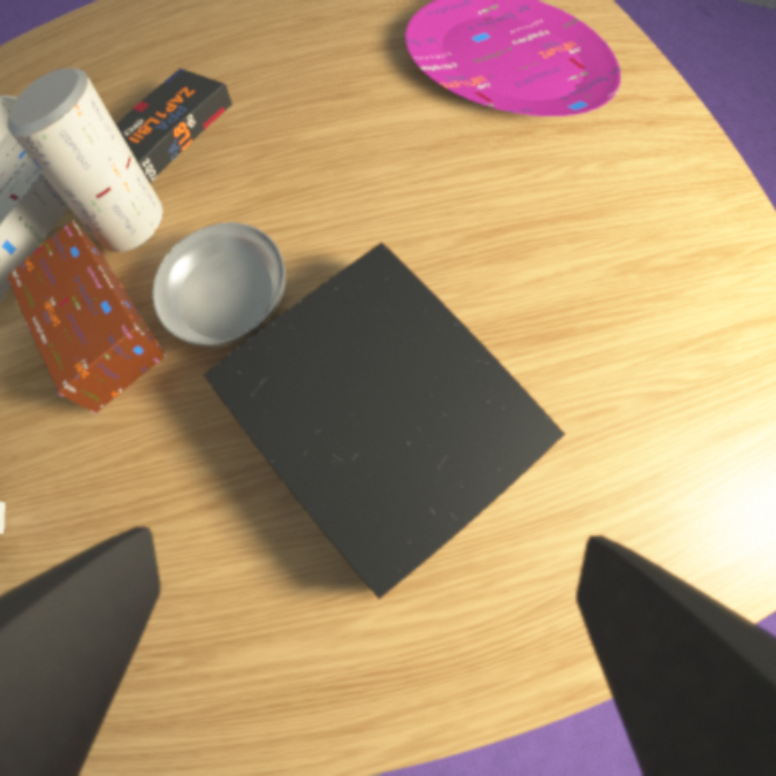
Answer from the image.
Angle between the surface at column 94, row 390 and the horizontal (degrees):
90
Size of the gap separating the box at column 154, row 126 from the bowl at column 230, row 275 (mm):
85
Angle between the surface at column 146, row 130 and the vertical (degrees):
90
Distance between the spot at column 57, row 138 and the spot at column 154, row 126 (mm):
136
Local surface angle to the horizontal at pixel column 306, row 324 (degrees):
0
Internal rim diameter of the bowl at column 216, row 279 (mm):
82
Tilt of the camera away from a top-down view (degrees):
17
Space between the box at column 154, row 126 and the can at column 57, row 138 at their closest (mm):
10
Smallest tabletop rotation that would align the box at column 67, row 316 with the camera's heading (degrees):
40
